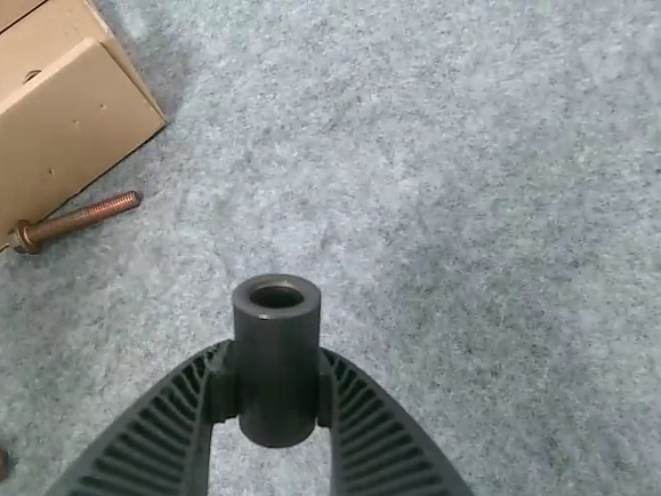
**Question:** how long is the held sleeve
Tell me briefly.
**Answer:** I'd say 4.1 centimetres.

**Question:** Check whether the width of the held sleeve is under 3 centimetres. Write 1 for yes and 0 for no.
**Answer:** 1

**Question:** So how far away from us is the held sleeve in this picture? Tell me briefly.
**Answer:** 10.9 centimetres or so.

